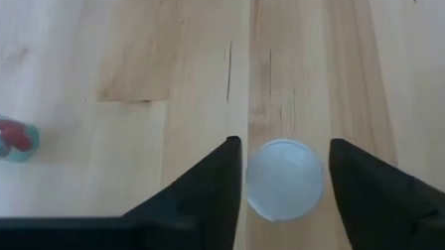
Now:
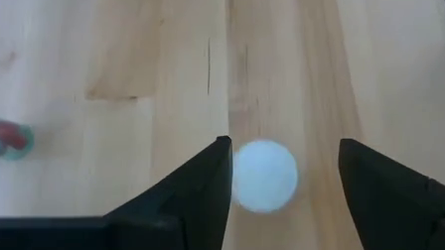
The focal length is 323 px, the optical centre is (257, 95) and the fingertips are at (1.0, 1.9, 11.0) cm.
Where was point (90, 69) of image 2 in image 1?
[103, 70]
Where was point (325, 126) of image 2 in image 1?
[353, 136]
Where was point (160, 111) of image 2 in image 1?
[174, 116]
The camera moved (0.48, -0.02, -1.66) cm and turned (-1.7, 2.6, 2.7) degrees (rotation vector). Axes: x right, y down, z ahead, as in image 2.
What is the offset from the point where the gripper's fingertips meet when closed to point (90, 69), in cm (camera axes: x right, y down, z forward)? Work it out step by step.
In image 1: (103, 70)
Lens distortion: small
Corrected for the turn = (103, 70) rotated by (1.7, -2.6, -2.7) degrees = (83, 67)
Parallax in x = 83 - 90 = -7 px, too small to triangulate
Depth: about 20.4 cm
Right of the camera = (x - centre x) * depth / focal length = (90 - 257) * 20.4 / 323 = -10.5 cm
Down from the camera = (y - centre y) * depth / focal length = (69 - 95) * 20.4 / 323 = -1.6 cm
From the fingertips = (right, down, depth) - fingertips = (-10.5, -1.6, 20.4) - (1.0, 1.9, 11.0) = (-11.5, -3.5, 9.4) cm
Between the fingers? no
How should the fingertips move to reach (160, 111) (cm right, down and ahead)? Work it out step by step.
In image 1: (174, 116)
Lens distortion: small
Corrected for the turn = (174, 116) rotated by (1.7, -2.6, -2.7) degrees = (159, 111)
Parallax in x = 159 - 160 = -1 px, too small to triangulate
Depth: about 19.5 cm
Right of the camera = (x - centre x) * depth / focal length = (160 - 257) * 19.5 / 323 = -5.9 cm
Down from the camera = (y - centre y) * depth / focal length = (111 - 95) * 19.5 / 323 = 1.0 cm
From the fingertips = (right, down, depth) - fingertips = (-5.9, 1.0, 19.5) - (1.0, 1.9, 11.0) = (-6.9, -0.9, 8.5) cm
Between the fingers? no
